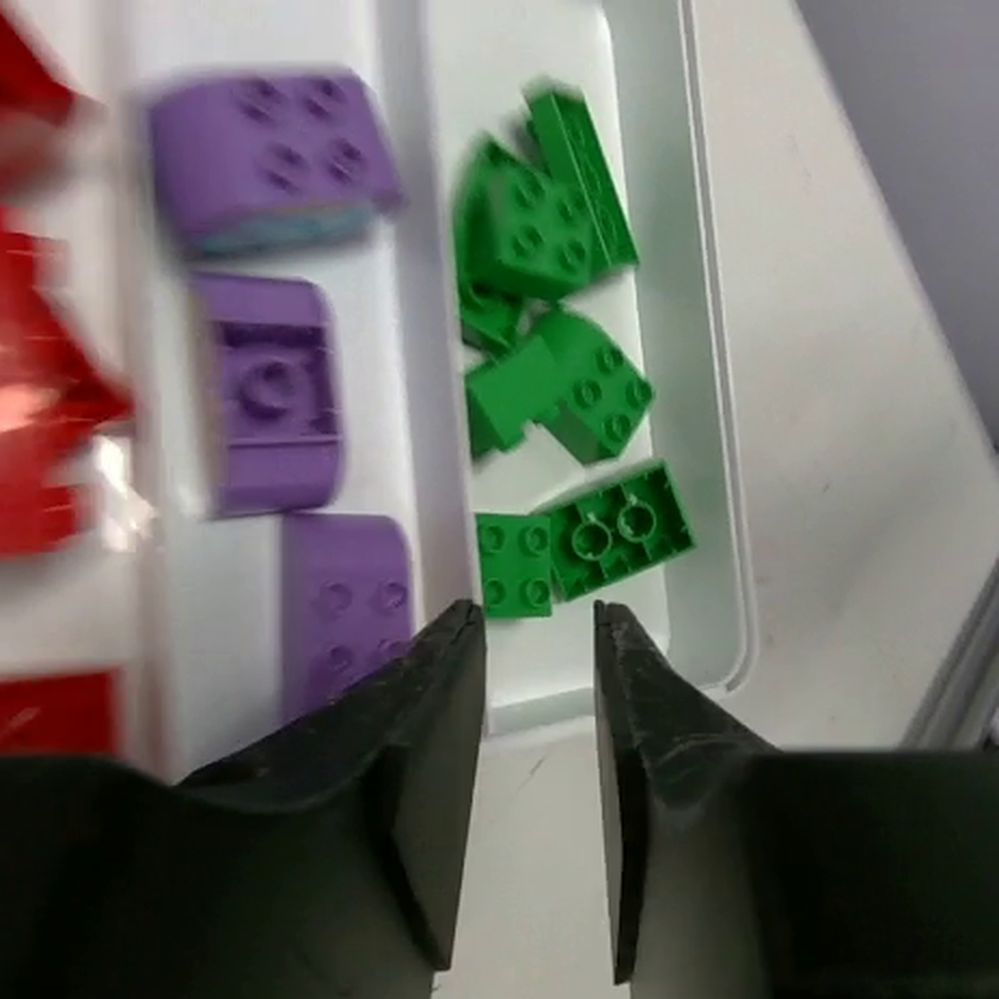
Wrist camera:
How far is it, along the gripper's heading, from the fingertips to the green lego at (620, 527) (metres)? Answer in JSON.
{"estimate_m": 0.095}
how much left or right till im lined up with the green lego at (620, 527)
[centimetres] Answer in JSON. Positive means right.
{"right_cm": 2.2}
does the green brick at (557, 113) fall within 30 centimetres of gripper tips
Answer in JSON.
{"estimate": true}
